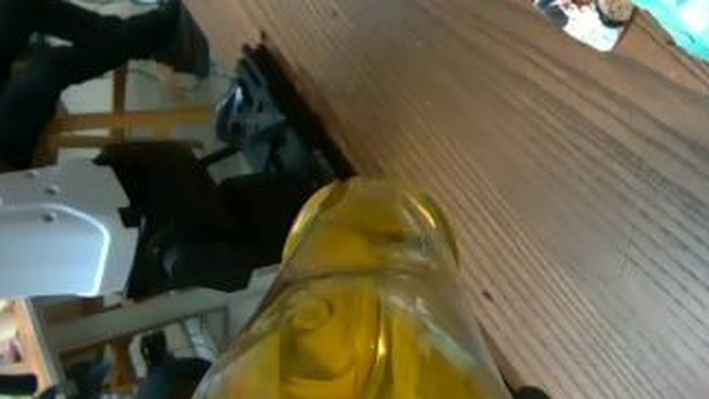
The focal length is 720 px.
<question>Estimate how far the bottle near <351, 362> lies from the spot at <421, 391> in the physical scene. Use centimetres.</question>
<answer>Best guess: 0.8 cm.</answer>
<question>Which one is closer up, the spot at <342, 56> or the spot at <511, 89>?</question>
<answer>The nearer one is the spot at <511, 89>.</answer>
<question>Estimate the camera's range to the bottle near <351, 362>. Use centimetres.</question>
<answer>7.4 cm or so.</answer>
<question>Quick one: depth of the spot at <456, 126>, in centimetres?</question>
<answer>That's 41.2 cm.</answer>
